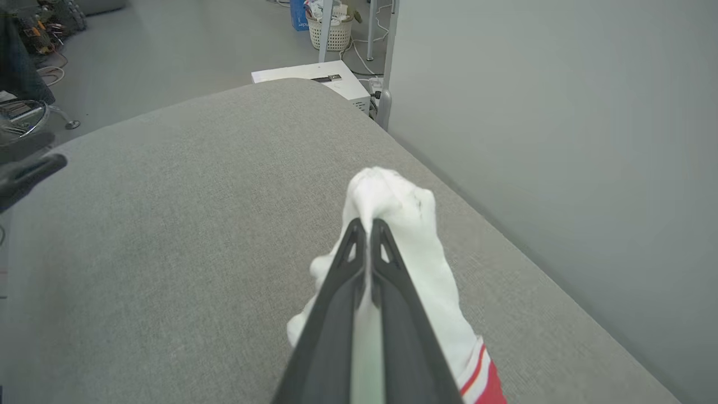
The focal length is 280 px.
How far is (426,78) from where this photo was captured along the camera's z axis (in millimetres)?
595

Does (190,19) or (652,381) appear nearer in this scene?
(652,381)

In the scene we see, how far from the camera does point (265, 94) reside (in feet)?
1.623

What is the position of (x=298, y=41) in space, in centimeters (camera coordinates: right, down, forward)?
(-32.0, -86.2, 148.9)

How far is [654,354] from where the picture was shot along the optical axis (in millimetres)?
380

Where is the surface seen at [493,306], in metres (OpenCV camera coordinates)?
(0.133, 0.104, 0.267)

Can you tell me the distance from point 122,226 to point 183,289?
12.3 cm

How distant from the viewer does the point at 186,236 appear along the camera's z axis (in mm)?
295

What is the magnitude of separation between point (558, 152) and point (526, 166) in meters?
0.060

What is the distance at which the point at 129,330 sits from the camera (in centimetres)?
23.8

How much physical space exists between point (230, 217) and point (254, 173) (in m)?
0.071

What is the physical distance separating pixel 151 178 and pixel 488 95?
1.750 feet

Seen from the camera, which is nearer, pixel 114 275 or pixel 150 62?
pixel 114 275

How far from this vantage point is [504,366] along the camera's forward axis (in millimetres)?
232

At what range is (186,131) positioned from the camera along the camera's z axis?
16.19 inches

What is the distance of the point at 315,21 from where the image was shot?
132.8cm

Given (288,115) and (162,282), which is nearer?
(162,282)
